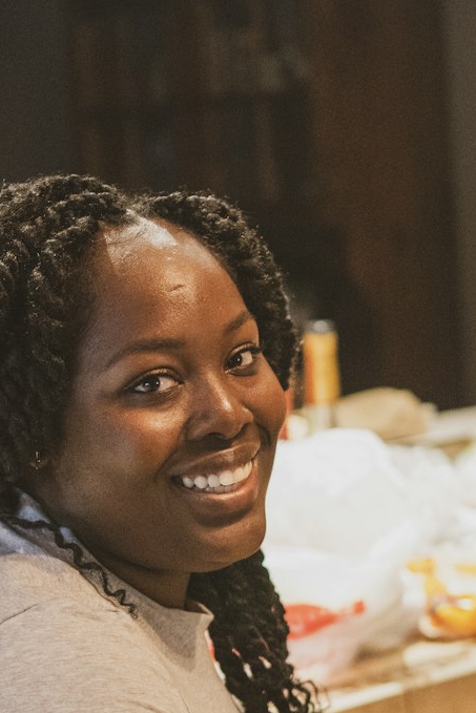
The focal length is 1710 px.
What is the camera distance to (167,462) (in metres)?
1.29

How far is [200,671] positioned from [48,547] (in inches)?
6.6

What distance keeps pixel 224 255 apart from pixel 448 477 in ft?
3.86

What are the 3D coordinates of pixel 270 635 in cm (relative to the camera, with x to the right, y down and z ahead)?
(3, 26, 156)

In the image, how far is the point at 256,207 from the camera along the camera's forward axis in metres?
5.07

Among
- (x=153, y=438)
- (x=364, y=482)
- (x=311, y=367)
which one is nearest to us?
(x=153, y=438)

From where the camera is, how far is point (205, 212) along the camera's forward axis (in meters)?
1.42

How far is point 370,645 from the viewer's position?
2.06m

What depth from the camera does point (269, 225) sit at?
5018mm

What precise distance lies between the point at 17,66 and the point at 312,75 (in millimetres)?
1021

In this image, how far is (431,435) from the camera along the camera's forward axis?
313 centimetres

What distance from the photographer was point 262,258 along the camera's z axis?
1.47 m

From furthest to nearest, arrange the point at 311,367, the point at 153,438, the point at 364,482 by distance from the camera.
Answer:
1. the point at 311,367
2. the point at 364,482
3. the point at 153,438

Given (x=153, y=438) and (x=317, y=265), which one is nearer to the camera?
(x=153, y=438)

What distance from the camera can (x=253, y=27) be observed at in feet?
15.9

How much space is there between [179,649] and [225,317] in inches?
10.3

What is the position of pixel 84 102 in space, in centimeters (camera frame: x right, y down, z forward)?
(-45, -75, 519)

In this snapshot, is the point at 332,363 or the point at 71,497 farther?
the point at 332,363

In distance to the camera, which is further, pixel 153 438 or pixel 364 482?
pixel 364 482

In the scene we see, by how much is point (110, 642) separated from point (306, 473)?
1049 mm

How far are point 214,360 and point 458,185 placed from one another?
404cm

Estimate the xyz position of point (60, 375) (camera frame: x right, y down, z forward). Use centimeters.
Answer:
(-13, 1, 127)

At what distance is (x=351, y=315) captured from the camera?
502 centimetres
